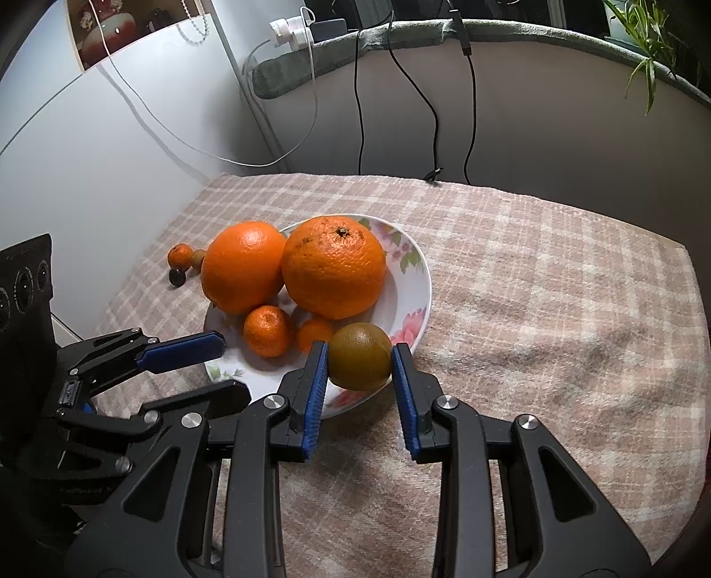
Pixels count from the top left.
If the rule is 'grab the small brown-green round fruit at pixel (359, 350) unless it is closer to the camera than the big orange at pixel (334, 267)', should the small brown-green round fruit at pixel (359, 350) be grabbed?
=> no
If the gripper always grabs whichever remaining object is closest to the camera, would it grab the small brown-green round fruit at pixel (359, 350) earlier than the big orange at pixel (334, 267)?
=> yes
